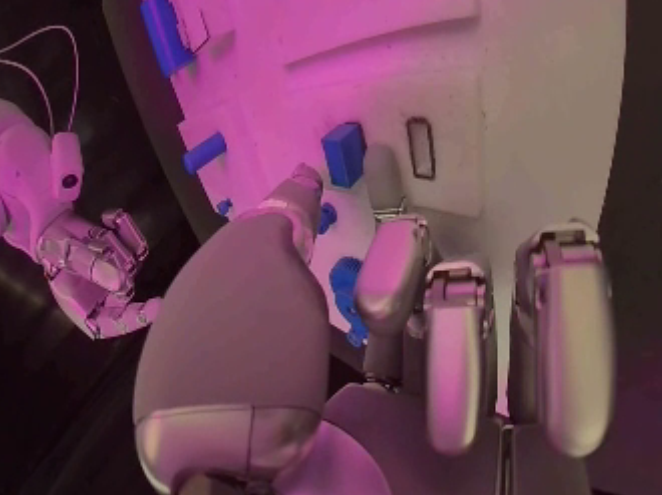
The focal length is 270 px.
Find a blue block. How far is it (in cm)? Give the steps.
Pixel: (346, 151)
Endpoints: (326, 159), (364, 152)
Span in the image = sqrt((364 - 326)**2 + (159 - 152)**2) = 39 px
Real span ~ 2.0 cm
Distance from the camera = focal length * real span / span in the image = 270 * 2.0 / 39 = 13.8 cm
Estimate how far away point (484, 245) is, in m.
0.14
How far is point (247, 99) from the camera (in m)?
0.19
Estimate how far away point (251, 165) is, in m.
0.23
